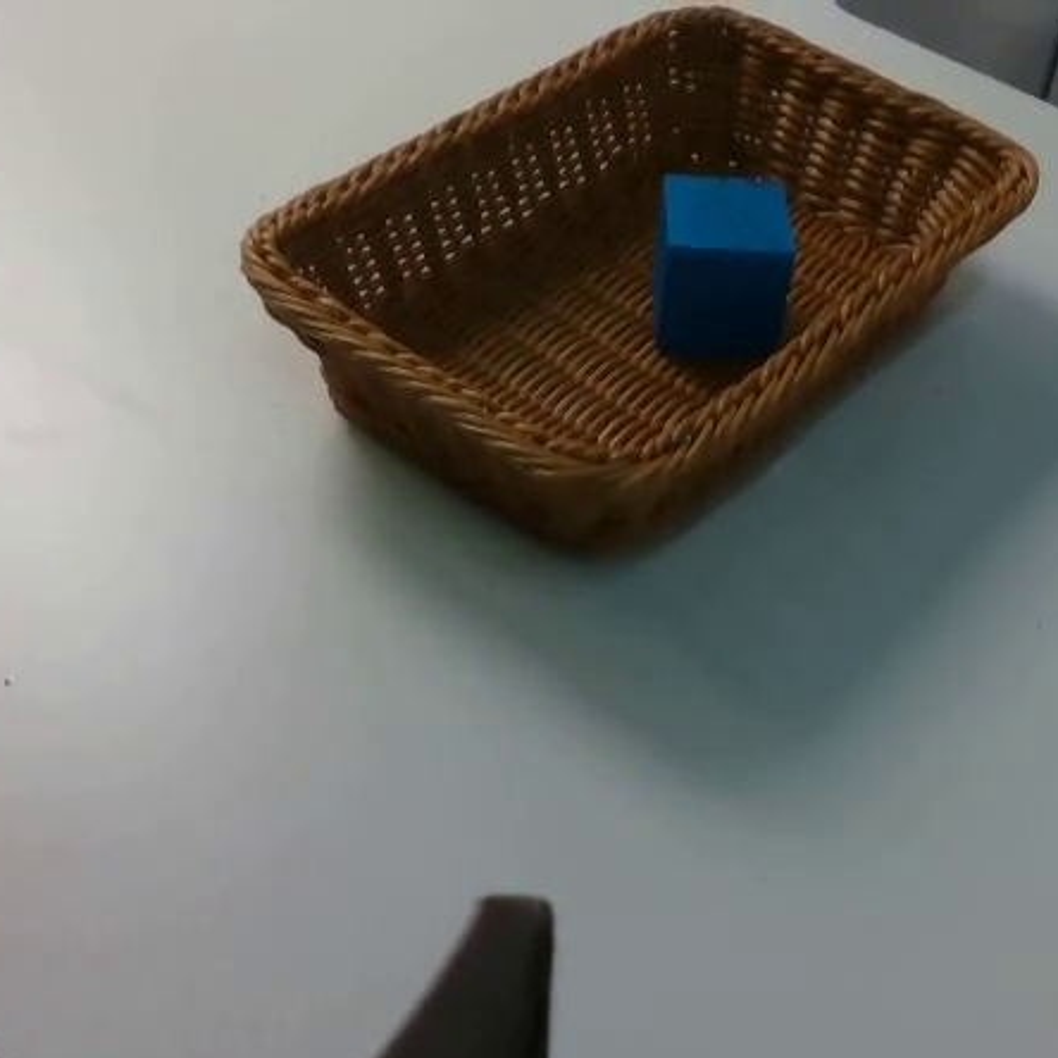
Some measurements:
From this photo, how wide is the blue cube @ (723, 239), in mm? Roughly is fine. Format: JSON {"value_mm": 53}
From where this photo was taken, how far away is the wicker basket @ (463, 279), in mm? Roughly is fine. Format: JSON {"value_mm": 605}
